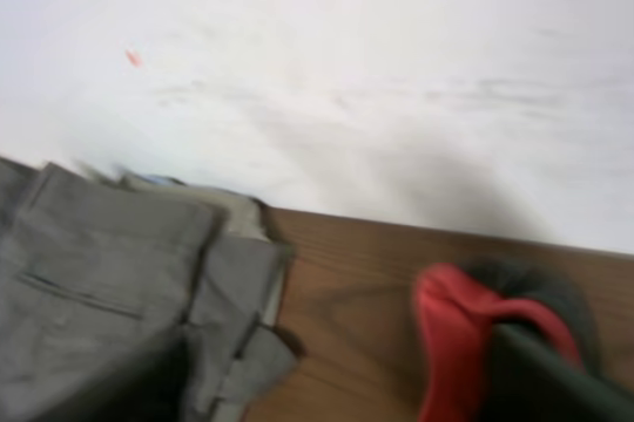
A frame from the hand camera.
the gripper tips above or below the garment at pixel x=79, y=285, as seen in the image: Below.
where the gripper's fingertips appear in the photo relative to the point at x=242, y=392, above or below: Above.
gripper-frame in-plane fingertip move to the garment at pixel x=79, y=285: Left 214 millimeters, down 116 millimeters.
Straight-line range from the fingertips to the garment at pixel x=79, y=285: 301 millimeters.
